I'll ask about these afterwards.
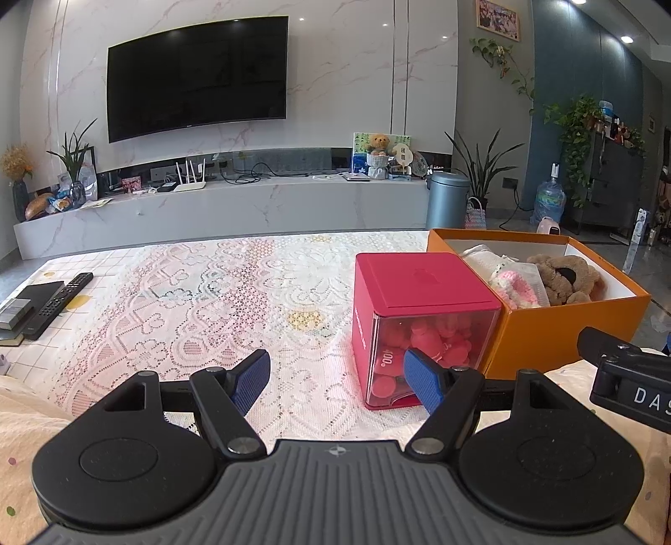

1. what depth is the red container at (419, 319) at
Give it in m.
approximately 0.24 m
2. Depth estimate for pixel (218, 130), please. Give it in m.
approximately 1.69 m
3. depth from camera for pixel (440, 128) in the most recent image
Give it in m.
approximately 1.90 m
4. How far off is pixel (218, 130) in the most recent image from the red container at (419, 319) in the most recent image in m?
approximately 1.92 m
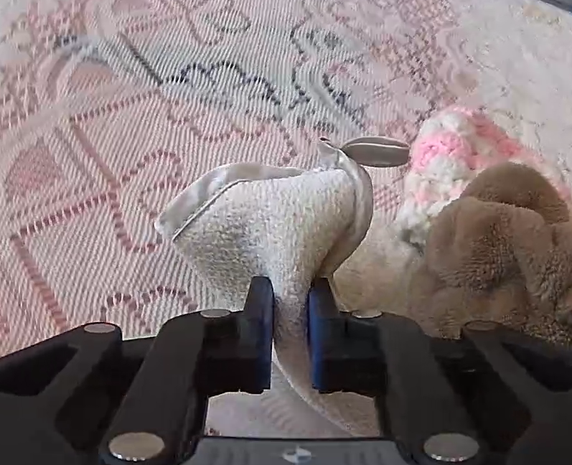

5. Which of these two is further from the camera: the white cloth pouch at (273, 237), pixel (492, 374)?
the white cloth pouch at (273, 237)
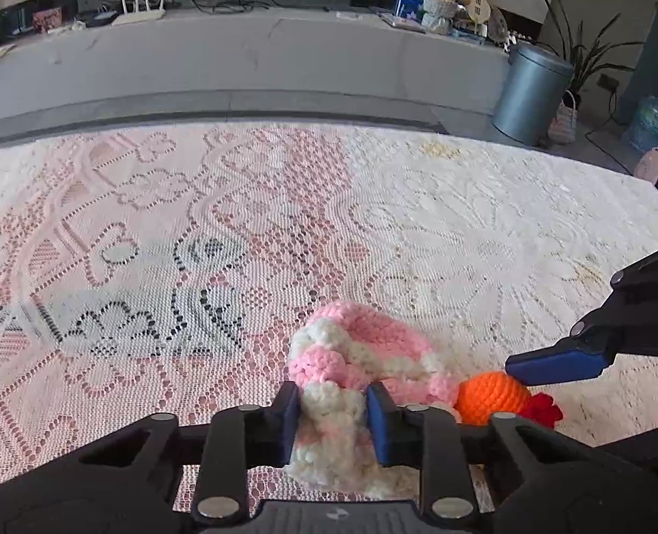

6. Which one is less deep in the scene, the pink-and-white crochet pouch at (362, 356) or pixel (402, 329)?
the pink-and-white crochet pouch at (362, 356)
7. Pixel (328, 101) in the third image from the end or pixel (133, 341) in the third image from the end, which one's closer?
pixel (133, 341) in the third image from the end
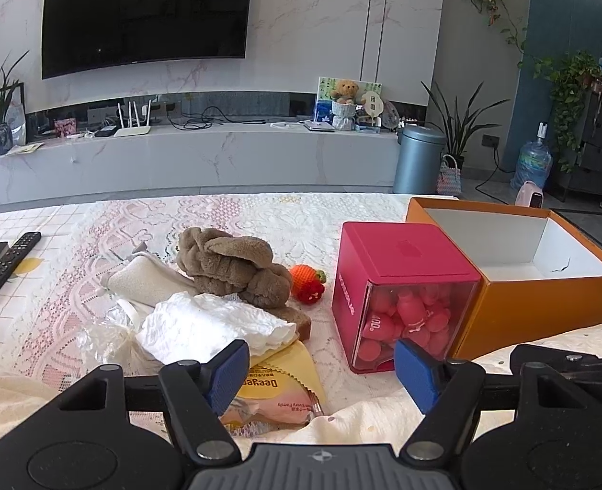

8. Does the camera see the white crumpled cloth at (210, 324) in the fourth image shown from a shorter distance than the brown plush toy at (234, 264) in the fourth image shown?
yes
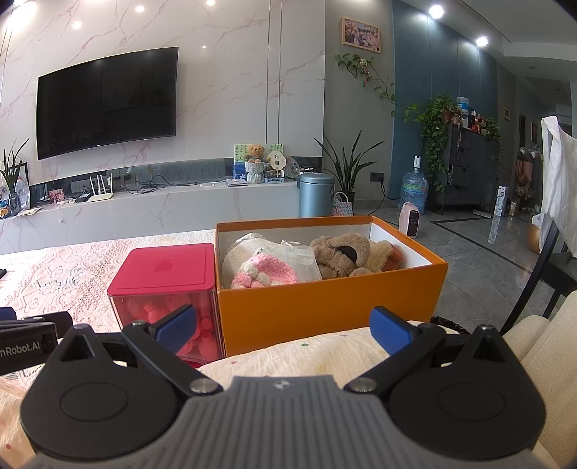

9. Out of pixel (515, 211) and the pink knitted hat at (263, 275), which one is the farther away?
pixel (515, 211)
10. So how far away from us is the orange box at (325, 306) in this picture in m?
approximately 0.27 m
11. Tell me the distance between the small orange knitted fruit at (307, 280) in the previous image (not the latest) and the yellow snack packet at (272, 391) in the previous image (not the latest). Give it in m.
approximately 0.19 m
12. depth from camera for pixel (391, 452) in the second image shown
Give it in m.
approximately 0.06 m
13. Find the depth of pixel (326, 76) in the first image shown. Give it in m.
approximately 1.64 m
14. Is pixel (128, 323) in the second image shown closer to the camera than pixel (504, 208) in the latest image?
yes
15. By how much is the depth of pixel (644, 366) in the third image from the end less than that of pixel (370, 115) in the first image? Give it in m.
1.59 m
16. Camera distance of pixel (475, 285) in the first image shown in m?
approximately 0.27 m
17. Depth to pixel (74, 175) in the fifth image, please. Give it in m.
approximately 1.56 m
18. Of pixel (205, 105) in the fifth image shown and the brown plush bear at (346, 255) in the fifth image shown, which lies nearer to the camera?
the brown plush bear at (346, 255) in the fifth image shown
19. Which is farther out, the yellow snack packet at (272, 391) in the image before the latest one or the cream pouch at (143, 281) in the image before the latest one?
the cream pouch
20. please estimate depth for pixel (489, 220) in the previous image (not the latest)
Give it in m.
approximately 0.50 m
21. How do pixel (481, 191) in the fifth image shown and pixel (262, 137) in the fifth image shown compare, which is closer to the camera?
pixel (262, 137) in the fifth image shown
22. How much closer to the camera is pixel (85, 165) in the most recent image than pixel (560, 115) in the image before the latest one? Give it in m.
0.54 m
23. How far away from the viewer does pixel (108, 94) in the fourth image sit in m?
approximately 1.70 m
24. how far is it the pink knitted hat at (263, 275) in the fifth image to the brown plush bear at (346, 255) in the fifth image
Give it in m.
approximately 0.13 m
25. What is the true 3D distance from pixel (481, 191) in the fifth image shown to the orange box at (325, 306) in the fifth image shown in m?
approximately 3.37 m
